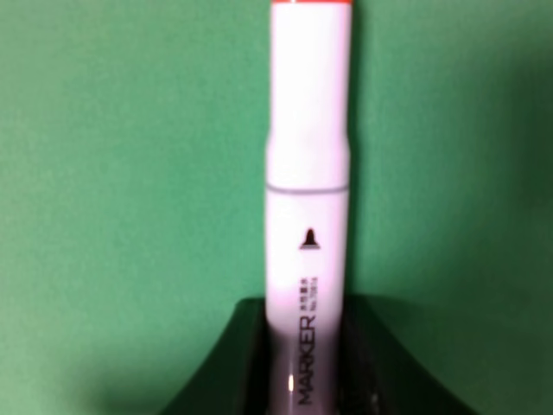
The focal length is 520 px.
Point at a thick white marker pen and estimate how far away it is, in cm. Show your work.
Pixel: (308, 149)
Opposite edges: (265, 206), (346, 208)
Apparent span = √((346 − 265)² + (208 − 206)²) = 81 px
Physical span ≈ 1.6 cm
Distance = focal length × physical span / apparent span = 520 × 1.6 / 81 = 10.3 cm
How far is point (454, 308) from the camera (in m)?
0.12
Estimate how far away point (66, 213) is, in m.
0.12
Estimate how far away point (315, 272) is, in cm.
10.1
